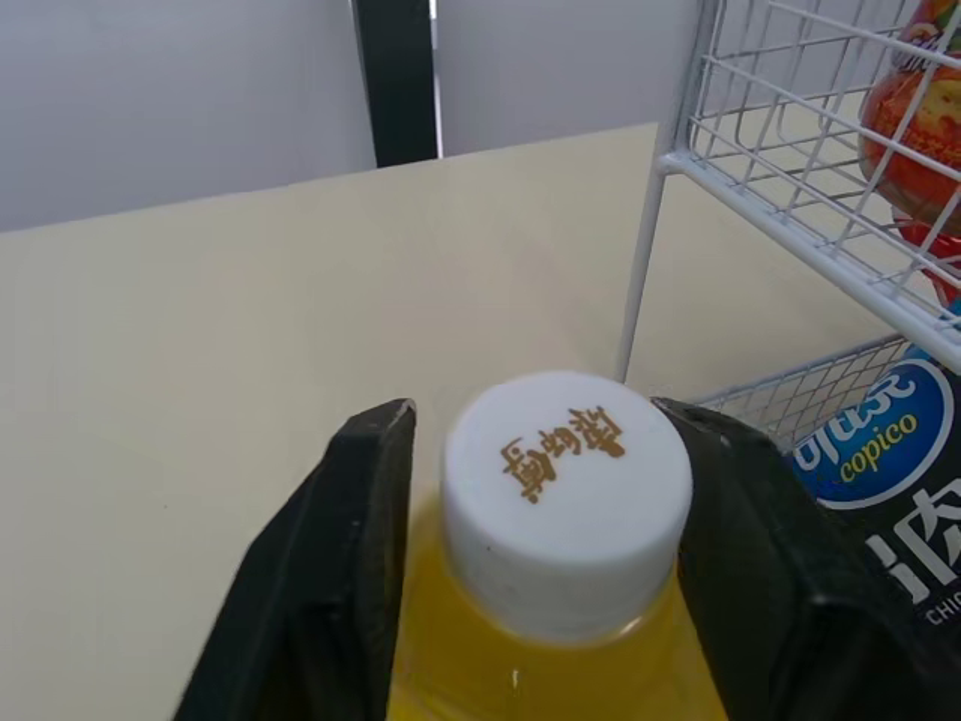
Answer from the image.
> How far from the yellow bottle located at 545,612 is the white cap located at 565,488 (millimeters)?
15 mm
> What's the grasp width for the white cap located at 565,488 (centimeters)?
3 cm
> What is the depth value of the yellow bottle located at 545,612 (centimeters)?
7 cm
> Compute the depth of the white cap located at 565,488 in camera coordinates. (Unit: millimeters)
69 mm
